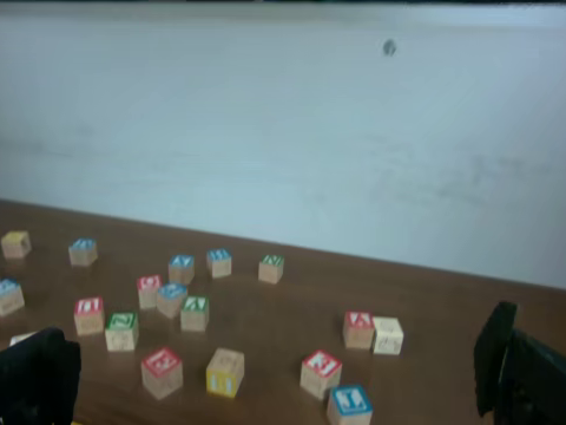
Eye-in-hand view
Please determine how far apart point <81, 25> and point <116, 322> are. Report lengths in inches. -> 20.1 in
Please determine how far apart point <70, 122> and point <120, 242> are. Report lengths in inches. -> 10.1 in
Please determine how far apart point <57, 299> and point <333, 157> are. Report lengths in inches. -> 18.0 in
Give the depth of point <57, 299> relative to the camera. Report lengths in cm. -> 50.4 cm
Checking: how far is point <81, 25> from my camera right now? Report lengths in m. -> 0.626 m
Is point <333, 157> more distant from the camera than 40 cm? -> yes
